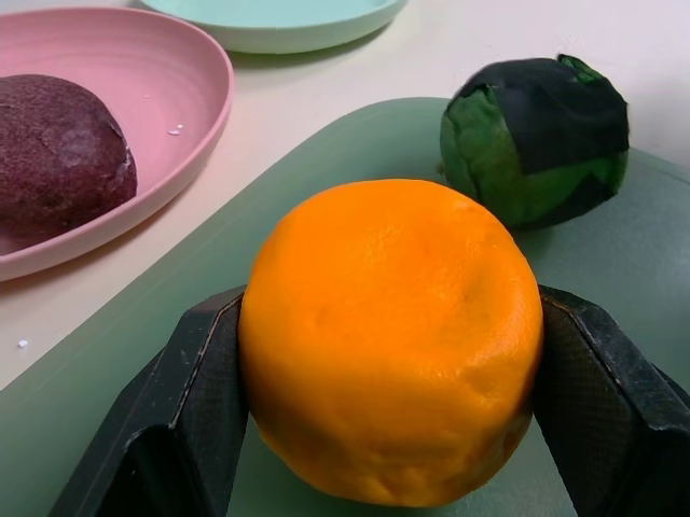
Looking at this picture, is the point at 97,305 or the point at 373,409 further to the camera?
the point at 97,305

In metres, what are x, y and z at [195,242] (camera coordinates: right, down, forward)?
(-0.059, -0.007, 0.170)

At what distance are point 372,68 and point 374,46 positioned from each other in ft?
0.089

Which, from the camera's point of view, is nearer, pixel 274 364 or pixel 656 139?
pixel 274 364

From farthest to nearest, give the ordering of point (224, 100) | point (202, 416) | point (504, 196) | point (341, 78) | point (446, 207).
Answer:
1. point (341, 78)
2. point (224, 100)
3. point (504, 196)
4. point (446, 207)
5. point (202, 416)

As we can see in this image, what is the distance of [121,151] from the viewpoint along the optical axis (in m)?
0.162

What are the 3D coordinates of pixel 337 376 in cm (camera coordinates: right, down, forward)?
(-0.1, 1.9, 6.8)

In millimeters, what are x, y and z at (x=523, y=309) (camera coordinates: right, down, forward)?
(32, 9, 75)

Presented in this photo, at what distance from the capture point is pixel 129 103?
0.226m

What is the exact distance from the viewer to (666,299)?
146mm

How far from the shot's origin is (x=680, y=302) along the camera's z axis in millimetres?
146

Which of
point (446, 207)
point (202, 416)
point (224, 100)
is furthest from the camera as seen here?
point (224, 100)

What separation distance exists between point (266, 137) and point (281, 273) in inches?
5.91

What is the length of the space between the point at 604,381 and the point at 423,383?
0.091 feet

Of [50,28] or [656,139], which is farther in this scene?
[50,28]

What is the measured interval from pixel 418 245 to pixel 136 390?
0.054 meters

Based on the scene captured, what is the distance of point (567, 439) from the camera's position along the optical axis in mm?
74

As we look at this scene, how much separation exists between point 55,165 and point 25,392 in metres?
0.075

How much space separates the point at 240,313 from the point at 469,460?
49mm

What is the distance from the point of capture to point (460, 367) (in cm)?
6.8

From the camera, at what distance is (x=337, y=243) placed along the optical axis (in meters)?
0.082

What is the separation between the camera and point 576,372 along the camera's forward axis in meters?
0.072

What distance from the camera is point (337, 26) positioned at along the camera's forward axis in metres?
0.244
